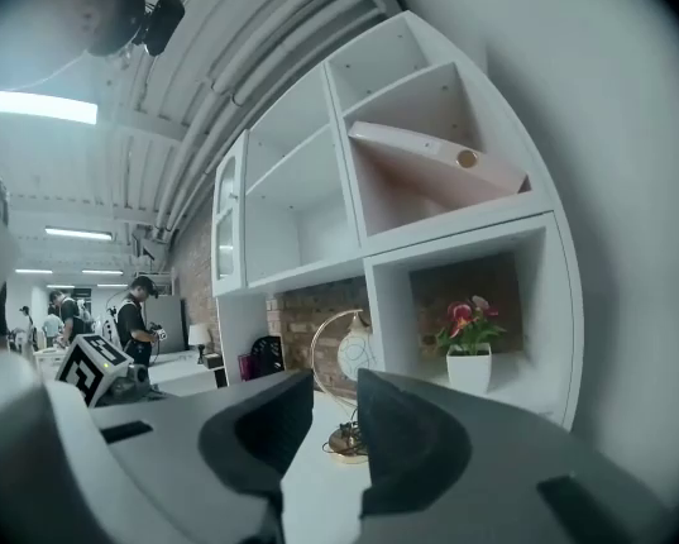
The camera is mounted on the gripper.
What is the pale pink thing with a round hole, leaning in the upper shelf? A binder
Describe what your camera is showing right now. My open gripper faces a white desk and shelving unit against a brick wall, with a lamp, a potted plant and a pink binder, while people stand in the workspace behind on the left.
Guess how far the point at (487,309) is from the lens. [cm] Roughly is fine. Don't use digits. twenty-five centimetres
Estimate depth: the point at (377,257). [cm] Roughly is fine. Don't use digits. thirty-one centimetres
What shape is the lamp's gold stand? A curved arc
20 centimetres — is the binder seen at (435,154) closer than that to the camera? no
